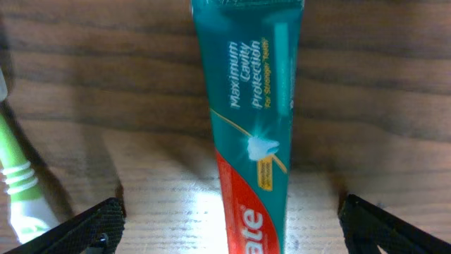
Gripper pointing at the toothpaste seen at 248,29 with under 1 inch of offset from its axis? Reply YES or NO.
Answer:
NO.
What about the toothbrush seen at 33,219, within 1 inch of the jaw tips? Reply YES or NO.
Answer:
NO.
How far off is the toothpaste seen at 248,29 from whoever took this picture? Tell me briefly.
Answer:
The depth is 2.6 inches.
